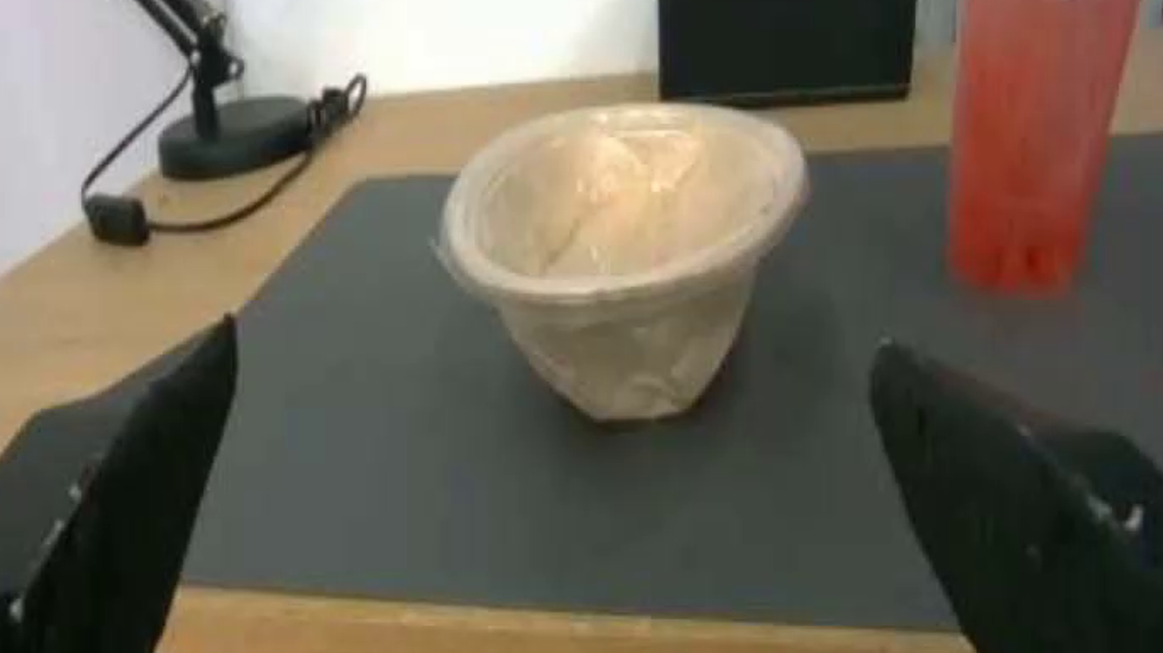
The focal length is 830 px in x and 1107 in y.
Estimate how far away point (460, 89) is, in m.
0.862
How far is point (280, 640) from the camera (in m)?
0.294
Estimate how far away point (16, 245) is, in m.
1.020
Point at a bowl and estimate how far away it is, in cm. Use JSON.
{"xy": [624, 239], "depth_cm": 41.1}
